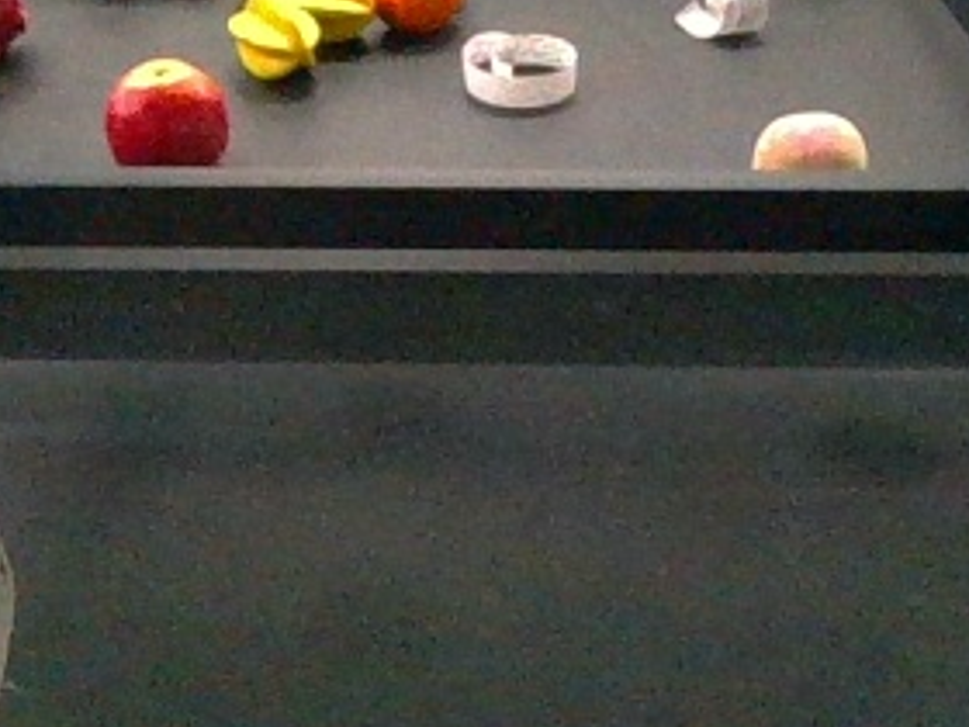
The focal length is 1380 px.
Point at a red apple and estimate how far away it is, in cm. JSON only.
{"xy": [160, 115], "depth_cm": 102.3}
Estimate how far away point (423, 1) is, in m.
1.25
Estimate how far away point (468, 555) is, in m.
0.71
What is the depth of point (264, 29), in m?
1.19
